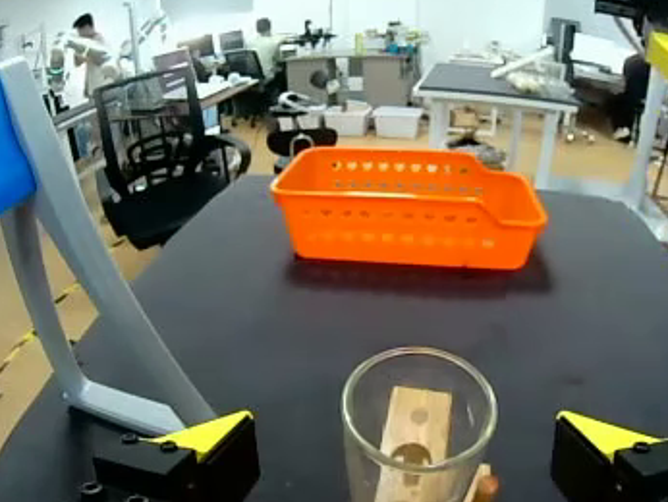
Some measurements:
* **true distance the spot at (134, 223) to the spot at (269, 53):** 11.1 ft
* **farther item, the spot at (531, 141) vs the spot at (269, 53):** the spot at (269, 53)
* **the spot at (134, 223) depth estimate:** 4.4 ft
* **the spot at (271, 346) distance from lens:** 1.2 ft
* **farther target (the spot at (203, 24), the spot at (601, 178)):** the spot at (203, 24)
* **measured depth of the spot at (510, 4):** 13.1 ft
